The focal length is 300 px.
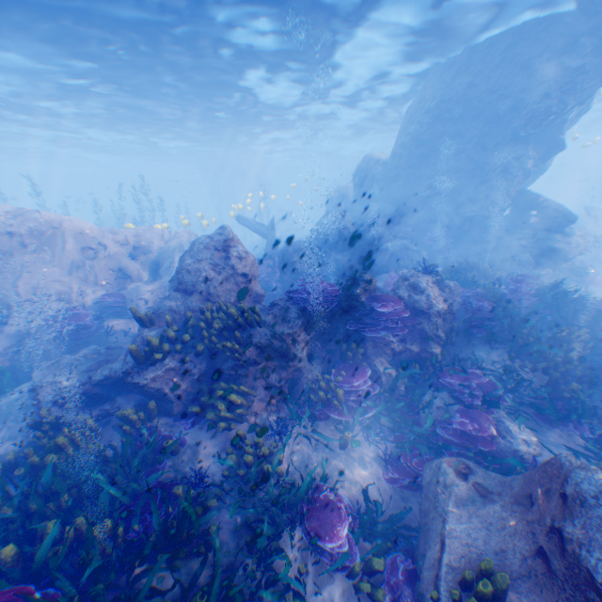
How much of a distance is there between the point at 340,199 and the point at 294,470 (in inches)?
1033

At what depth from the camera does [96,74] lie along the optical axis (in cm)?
1745

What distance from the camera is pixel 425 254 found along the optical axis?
1845 centimetres

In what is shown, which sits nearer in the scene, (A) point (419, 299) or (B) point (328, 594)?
(B) point (328, 594)

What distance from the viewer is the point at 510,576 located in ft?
12.7

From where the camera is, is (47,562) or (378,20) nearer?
(47,562)

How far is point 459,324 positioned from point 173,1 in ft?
51.4

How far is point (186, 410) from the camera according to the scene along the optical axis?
7094 mm

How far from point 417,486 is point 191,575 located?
14.1 feet

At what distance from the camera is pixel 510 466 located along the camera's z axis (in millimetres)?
5977

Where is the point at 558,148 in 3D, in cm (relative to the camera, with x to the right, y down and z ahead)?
(1373, -816, 1606)

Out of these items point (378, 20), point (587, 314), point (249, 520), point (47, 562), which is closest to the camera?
point (47, 562)

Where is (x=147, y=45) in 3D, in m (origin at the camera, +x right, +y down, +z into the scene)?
(-7.40, -12.29, 14.48)

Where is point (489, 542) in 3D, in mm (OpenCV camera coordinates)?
(2656, 3397, 4238)

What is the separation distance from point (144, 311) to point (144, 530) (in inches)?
336

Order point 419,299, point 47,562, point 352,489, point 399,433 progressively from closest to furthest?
point 47,562
point 352,489
point 399,433
point 419,299

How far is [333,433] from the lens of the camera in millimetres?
6879

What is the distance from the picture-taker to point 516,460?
5391 millimetres

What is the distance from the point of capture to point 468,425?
6387mm

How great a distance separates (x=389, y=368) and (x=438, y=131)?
17.2 meters

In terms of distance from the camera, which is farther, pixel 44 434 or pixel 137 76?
pixel 137 76

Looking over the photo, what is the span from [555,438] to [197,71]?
23048 millimetres

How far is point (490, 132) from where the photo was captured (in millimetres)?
16781
